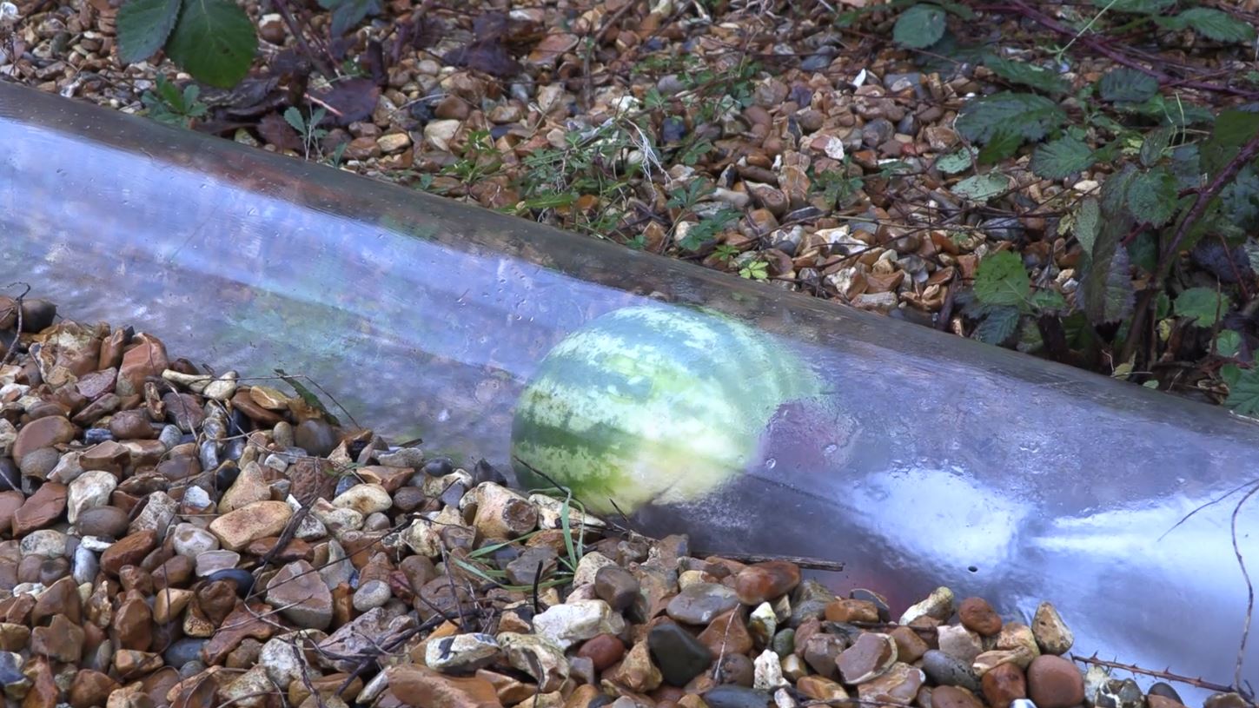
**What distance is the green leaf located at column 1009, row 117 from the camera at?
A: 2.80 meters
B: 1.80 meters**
B

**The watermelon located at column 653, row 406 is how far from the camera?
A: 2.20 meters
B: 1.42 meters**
B

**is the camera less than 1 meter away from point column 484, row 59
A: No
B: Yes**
A

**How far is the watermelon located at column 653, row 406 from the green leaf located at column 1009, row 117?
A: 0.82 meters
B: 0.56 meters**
B

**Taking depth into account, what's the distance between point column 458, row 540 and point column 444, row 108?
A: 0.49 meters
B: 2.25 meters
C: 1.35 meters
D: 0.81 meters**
D

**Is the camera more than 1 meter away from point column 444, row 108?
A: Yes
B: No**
A

